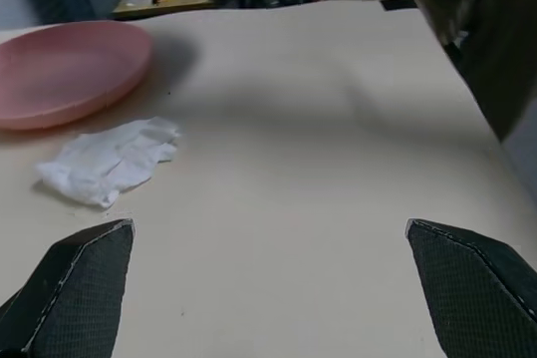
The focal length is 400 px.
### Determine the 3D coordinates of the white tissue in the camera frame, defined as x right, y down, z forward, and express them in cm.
[-9.6, -2.4, 28.3]

